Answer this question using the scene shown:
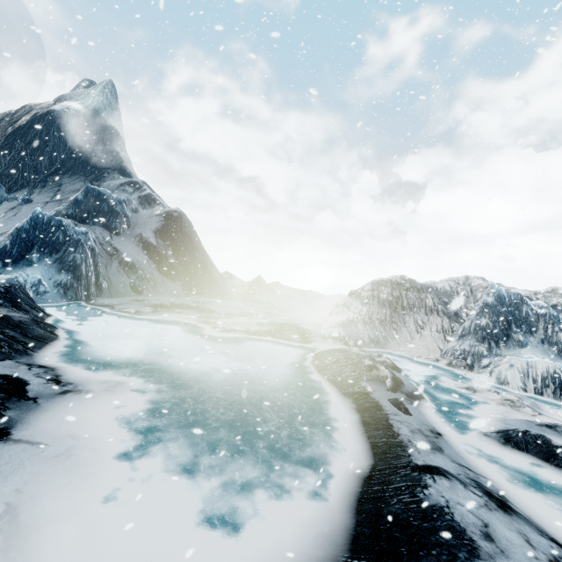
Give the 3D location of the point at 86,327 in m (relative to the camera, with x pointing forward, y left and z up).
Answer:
(13.41, 9.29, -2.24)

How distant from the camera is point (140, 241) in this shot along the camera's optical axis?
97.0 feet

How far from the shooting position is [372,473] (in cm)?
484

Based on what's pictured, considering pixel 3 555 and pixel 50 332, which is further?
pixel 50 332

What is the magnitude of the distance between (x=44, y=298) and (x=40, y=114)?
124 feet

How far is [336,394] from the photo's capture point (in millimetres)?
8586

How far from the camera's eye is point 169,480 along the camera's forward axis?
14.5 ft

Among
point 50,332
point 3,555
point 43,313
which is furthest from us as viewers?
point 43,313

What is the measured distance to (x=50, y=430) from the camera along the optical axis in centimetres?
491

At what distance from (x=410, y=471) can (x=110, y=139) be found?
5402 cm

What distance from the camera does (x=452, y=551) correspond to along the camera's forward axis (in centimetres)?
318

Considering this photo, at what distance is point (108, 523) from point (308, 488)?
9.35 ft

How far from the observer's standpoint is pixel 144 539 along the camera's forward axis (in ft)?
11.2

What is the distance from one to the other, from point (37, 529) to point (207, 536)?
1.95 m

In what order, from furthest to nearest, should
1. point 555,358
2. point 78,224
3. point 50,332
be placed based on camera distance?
point 78,224, point 555,358, point 50,332

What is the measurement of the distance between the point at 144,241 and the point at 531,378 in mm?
31956

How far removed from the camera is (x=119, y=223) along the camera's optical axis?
29109 millimetres

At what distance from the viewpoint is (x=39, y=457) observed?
4219 mm

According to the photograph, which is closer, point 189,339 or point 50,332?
point 50,332

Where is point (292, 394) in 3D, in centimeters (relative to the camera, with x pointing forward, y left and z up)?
(876, -37, -354)

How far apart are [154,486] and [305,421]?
3806mm

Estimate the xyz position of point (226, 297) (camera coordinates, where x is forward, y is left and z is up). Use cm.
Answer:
(3484, 670, -201)

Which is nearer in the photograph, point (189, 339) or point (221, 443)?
point (221, 443)
